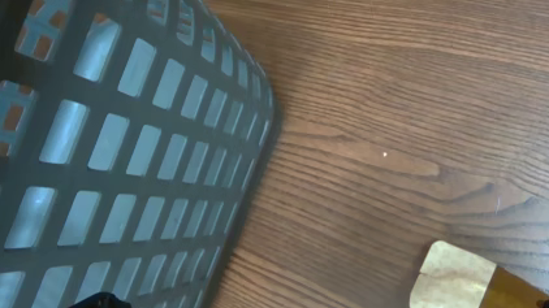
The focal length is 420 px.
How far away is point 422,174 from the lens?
313 millimetres

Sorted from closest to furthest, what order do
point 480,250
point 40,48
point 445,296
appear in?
point 40,48
point 445,296
point 480,250

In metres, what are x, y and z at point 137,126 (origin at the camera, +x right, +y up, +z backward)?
(-0.064, 0.013, -0.210)

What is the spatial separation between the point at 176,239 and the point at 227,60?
0.115 meters

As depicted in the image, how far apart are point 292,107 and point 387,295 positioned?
0.579 ft

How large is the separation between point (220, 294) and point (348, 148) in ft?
0.557

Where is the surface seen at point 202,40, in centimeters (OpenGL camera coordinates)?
(-3.7, 6.0, -23.3)

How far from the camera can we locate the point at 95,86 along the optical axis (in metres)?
0.182

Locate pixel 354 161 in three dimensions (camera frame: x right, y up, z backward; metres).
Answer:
(0.066, -0.006, -0.340)

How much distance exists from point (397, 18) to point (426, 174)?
0.439 feet

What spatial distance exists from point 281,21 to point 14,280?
0.980 feet

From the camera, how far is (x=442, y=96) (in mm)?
316

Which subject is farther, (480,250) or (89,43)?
(480,250)

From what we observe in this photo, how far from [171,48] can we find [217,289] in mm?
236

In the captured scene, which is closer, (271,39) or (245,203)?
(245,203)

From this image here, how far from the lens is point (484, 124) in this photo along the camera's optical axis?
0.298 meters

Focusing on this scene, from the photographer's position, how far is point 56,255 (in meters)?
0.193

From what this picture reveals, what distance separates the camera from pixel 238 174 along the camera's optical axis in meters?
0.316

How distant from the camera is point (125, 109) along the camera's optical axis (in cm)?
20.0

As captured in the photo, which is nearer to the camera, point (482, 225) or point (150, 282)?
point (150, 282)

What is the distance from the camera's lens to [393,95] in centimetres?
33.5

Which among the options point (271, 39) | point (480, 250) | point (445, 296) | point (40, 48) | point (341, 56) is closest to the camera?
point (40, 48)

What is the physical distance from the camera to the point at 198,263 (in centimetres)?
30.7
